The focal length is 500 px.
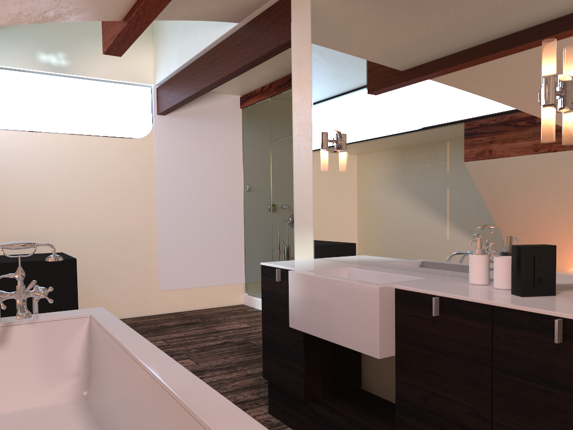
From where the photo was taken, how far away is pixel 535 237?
68.8 inches

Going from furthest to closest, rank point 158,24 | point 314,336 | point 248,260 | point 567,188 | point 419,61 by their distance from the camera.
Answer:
1. point 248,260
2. point 158,24
3. point 314,336
4. point 419,61
5. point 567,188

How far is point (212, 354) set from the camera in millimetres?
3957

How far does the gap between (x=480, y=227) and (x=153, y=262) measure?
164 inches

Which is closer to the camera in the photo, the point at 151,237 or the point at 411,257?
the point at 411,257

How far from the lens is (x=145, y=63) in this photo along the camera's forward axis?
5.37 meters

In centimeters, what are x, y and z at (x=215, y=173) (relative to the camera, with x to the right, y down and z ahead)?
(-83, -71, 580)

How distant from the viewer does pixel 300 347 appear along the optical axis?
2.43 meters

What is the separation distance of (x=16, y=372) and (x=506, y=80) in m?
2.33

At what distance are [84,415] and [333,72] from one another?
82.0 inches

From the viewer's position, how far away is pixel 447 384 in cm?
167

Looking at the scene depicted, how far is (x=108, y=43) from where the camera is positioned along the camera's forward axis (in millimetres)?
2712

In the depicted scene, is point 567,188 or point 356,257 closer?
point 567,188

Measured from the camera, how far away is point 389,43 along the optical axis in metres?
2.35

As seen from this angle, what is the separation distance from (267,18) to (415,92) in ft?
5.22

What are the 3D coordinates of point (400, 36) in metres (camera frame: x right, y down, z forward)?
(0.53, -0.92, 2.29)

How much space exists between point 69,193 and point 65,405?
3.25 metres

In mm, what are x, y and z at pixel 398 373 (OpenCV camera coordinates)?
(419, 521, 1862)

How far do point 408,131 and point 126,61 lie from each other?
158 inches

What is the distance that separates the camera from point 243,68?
3.74 metres

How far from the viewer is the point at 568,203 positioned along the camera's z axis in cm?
165

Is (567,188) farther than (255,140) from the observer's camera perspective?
No

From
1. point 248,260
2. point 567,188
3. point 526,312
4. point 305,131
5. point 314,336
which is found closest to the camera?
point 526,312
